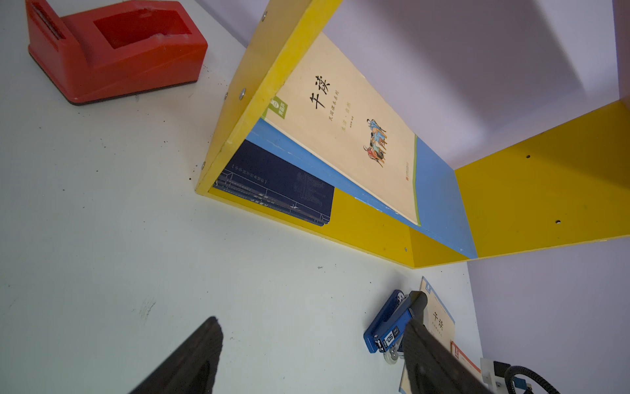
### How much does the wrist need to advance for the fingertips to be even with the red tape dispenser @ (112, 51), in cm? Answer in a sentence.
Projected onto the approach axis, the distance from the fingertips to the red tape dispenser @ (112, 51) comes to 20 cm.

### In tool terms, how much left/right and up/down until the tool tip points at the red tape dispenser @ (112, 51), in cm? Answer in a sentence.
For a straight-on approach to the red tape dispenser @ (112, 51), shift the end effector 20 cm left and 11 cm up.

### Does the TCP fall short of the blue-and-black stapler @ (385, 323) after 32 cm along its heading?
no

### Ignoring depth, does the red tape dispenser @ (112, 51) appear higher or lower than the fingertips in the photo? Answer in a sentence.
In the photo, the red tape dispenser @ (112, 51) appears higher than the fingertips.

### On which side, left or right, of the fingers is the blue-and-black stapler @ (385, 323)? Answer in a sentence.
From the hand's current position, the blue-and-black stapler @ (385, 323) is to the right.

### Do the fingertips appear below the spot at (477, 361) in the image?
No.

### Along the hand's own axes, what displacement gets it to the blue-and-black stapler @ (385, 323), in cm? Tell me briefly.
Go 13 cm right, 27 cm down and 20 cm forward.

